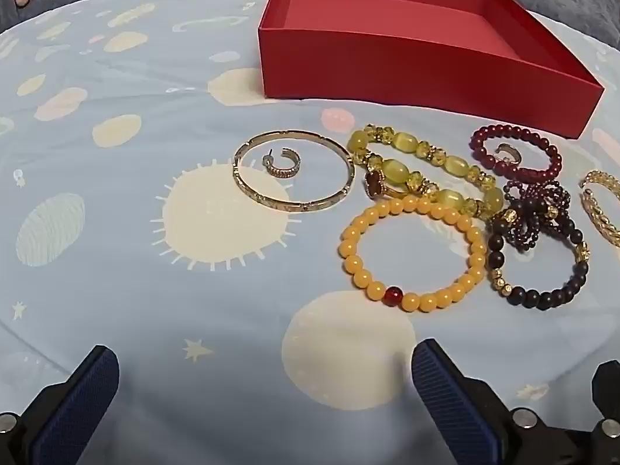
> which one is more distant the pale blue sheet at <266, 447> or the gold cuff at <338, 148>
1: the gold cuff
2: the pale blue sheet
1
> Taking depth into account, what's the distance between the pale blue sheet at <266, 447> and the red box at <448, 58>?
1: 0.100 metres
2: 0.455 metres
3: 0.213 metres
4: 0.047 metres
3
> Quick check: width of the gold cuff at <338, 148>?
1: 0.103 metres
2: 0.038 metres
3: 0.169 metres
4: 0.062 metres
4
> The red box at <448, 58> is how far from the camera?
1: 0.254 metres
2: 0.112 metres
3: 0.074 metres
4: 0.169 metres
4
